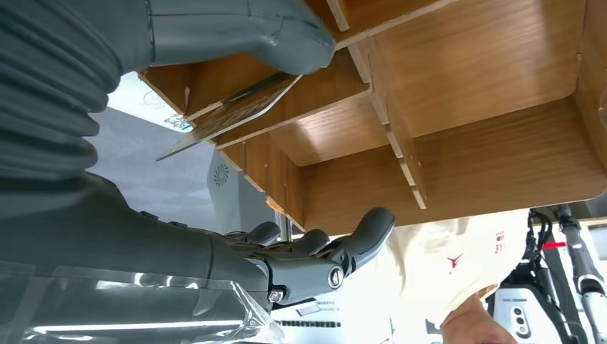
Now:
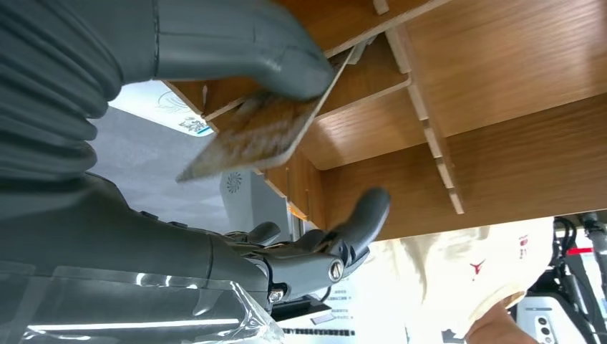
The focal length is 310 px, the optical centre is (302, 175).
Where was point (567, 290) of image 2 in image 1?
[542, 282]
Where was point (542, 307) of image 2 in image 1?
[518, 298]
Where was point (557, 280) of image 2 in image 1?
[532, 273]
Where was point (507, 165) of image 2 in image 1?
[466, 164]
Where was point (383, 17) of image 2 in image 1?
[345, 34]
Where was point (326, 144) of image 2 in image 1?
[304, 142]
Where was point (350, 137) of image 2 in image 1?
[326, 136]
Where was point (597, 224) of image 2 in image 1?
[571, 219]
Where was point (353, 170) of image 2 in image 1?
[329, 167]
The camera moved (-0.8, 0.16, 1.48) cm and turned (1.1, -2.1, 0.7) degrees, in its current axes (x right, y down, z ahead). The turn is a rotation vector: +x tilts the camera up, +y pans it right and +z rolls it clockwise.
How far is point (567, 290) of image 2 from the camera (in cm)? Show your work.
Same point in image 1: (542, 282)
Lens distortion: small
Corrected for the turn = (542, 282) rotated by (-1.1, 2.1, -0.7) degrees = (564, 289)
Shift in x = 564 - 567 = -3 px, too small to triangulate
Estimated depth ≈ 148.9 cm
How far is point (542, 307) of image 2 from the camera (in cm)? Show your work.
Same point in image 1: (518, 298)
Lens distortion: small
Corrected for the turn = (518, 298) rotated by (-1.1, 2.1, -0.7) degrees = (539, 306)
Shift in x = 539 - 542 = -3 px, too small to triangulate
Estimated depth ≈ 144.1 cm
